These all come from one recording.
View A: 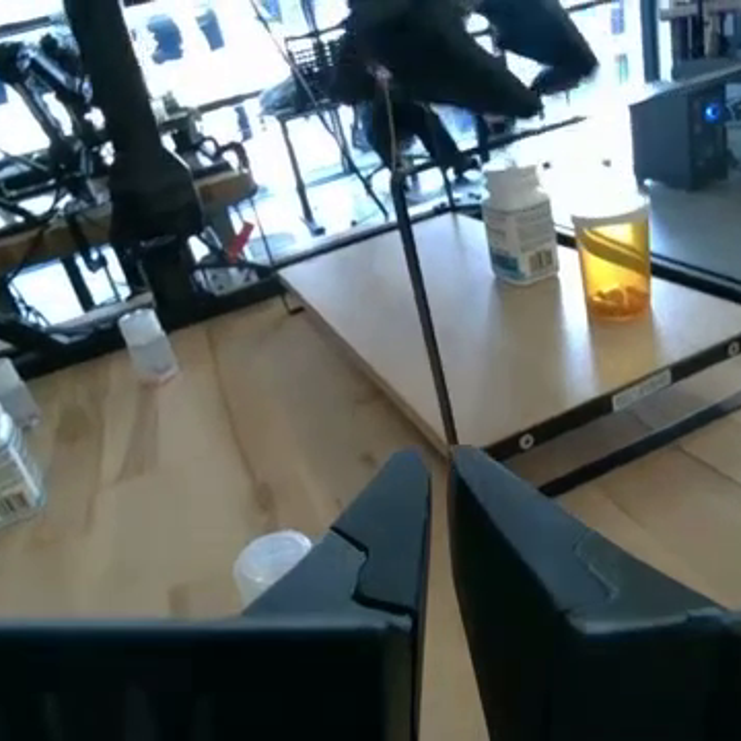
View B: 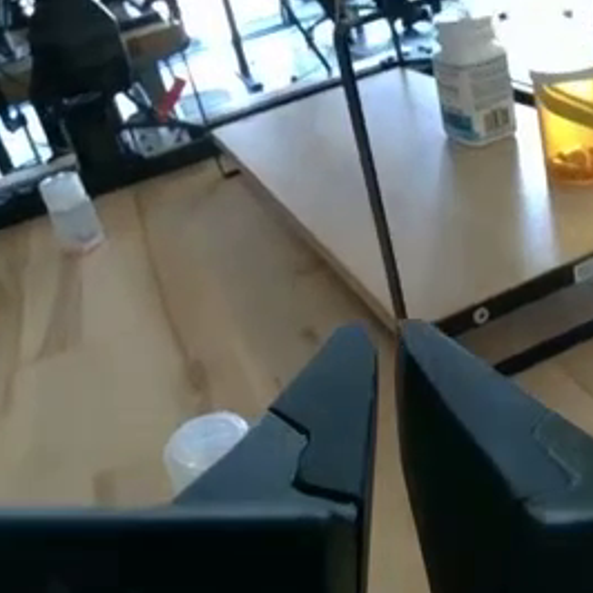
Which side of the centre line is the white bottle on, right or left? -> right
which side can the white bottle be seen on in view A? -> right
